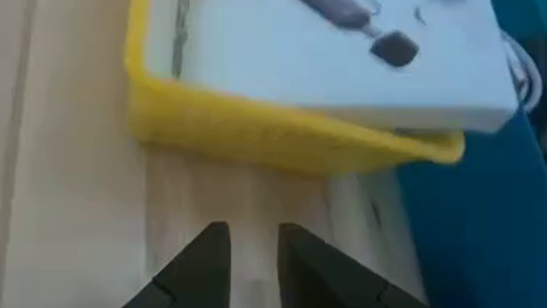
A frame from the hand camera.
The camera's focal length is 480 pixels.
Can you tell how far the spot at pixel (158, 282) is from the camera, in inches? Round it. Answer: Around 3 in.
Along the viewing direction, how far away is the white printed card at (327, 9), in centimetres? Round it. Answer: 17 cm.
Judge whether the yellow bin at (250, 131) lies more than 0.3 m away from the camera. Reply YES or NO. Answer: NO
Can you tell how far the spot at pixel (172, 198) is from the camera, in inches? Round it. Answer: Somewhere near 7 in.
